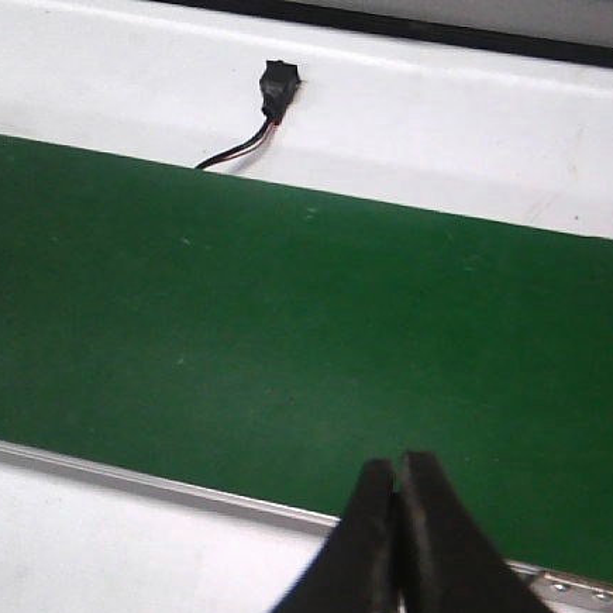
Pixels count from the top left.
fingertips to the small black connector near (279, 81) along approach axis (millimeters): 366
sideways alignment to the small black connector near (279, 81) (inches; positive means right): -3.0
